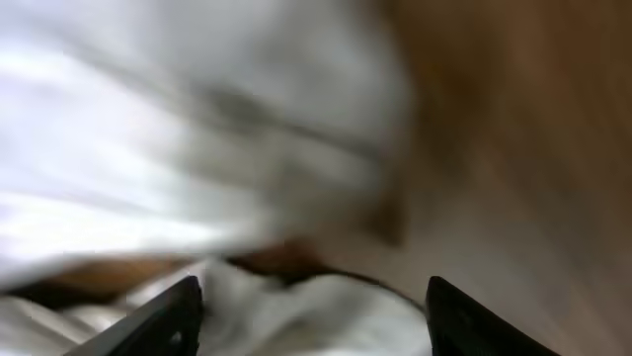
**Question:** How do I reposition the tool tip sideways and up or down so it's aimed at the white shirt at (148, 129)? Answer in a sentence.
**Answer:** For a straight-on approach to the white shirt at (148, 129), shift the end effector 44 millimeters to the left and 47 millimeters up.

**Question:** Say the depth of the white shirt at (148, 129). Answer in a sentence.
**Answer:** The white shirt at (148, 129) is at a depth of 85 millimeters.

